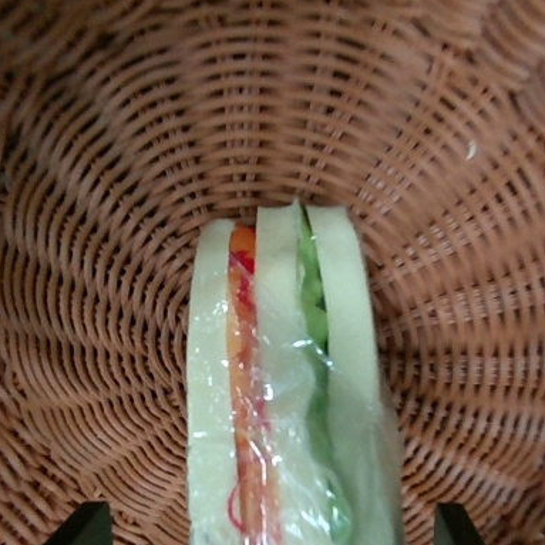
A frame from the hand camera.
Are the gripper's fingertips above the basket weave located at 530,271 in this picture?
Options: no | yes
no
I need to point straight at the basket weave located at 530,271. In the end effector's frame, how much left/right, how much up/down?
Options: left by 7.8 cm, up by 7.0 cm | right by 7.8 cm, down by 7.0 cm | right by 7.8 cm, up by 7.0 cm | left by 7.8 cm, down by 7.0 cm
right by 7.8 cm, up by 7.0 cm
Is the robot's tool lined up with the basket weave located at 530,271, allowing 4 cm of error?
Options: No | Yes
No
